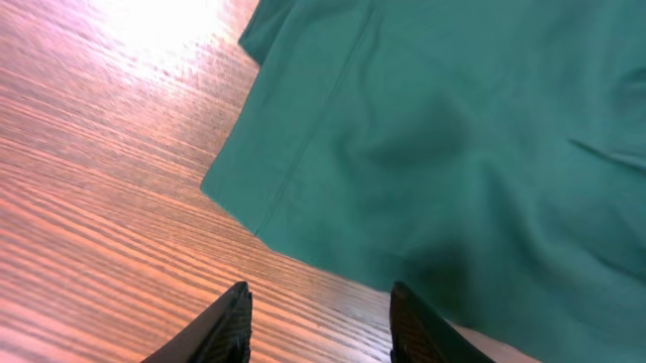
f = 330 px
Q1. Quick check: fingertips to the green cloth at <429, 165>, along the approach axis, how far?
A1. 12.2 cm more.

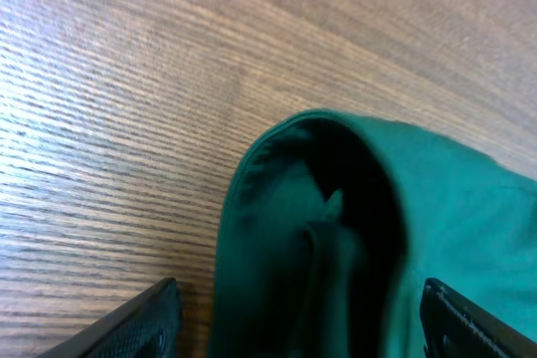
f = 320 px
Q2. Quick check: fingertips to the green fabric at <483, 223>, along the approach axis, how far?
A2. 7.1 cm more.

